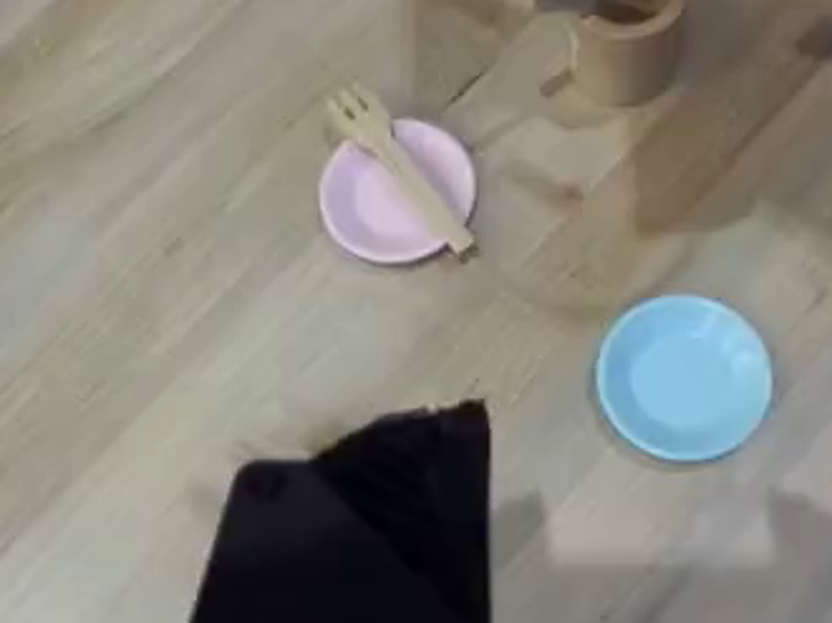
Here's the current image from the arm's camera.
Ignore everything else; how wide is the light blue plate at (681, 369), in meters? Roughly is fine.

about 0.08 m

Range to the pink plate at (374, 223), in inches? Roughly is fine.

about 18 in

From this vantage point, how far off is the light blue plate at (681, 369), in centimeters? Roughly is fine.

about 43 cm

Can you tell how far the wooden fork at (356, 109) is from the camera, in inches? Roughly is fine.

about 18 in

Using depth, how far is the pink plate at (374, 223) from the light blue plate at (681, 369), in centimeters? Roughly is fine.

about 17 cm

